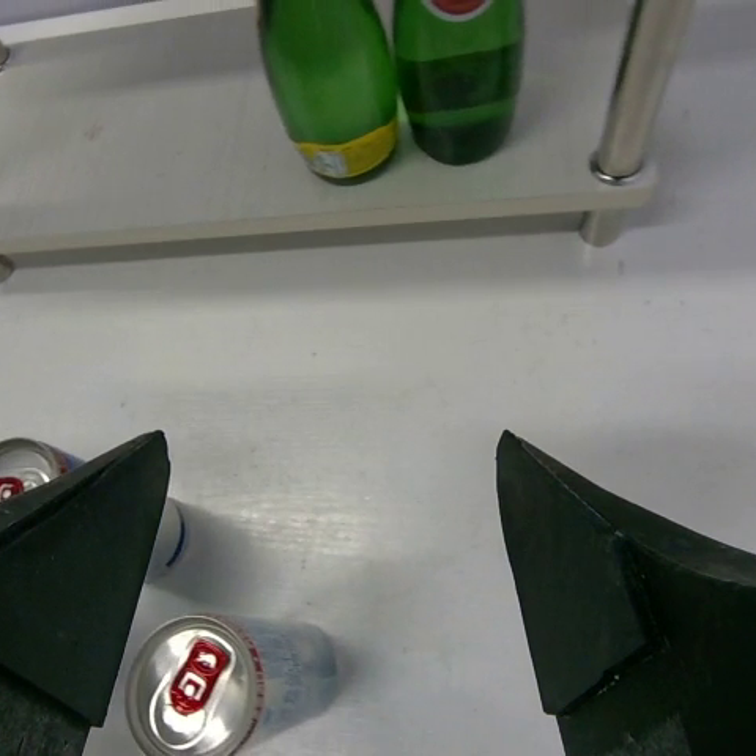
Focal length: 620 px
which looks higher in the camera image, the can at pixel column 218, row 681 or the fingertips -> The fingertips
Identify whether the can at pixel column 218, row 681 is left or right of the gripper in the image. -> Left
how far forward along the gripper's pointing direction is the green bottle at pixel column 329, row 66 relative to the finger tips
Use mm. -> About 232 mm
